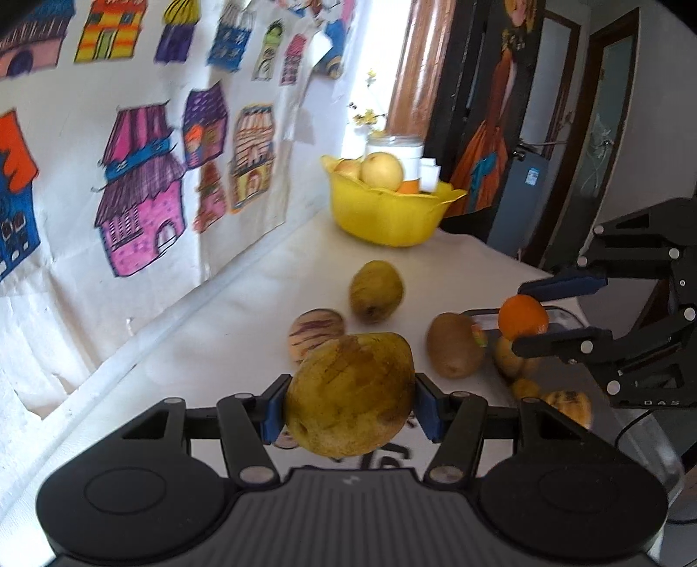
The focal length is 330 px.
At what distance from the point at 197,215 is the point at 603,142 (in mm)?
2553

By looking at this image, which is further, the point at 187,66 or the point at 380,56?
the point at 380,56

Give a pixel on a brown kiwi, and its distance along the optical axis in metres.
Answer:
(452,351), 0.251 metres

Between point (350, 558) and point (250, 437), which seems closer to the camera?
point (350, 558)

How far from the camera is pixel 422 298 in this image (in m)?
0.376

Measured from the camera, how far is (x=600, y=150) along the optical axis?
158.6 cm

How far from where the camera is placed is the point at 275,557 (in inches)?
1.39

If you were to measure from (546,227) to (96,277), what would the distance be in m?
2.544

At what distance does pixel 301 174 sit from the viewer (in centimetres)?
42.1

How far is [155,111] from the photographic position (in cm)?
14.9

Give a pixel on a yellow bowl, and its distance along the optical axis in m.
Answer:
(383, 213), 0.411 m

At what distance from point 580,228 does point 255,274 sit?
2.382 meters

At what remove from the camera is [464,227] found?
1.146 meters

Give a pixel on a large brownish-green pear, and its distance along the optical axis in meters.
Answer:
[351,392], 0.113 meters

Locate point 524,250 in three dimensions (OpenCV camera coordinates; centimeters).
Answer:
(134.7, -41.1, 223.6)

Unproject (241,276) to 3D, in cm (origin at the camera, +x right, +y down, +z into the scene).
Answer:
(-12.0, -2.9, 33.9)

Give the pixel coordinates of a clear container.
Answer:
(565, 316)

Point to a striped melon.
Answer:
(316, 334)

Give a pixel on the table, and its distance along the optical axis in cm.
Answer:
(244, 313), 29.3 cm

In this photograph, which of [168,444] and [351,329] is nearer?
[168,444]

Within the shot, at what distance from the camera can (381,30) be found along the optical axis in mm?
407

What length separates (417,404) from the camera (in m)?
0.127

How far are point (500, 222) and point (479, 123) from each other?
40.14 inches
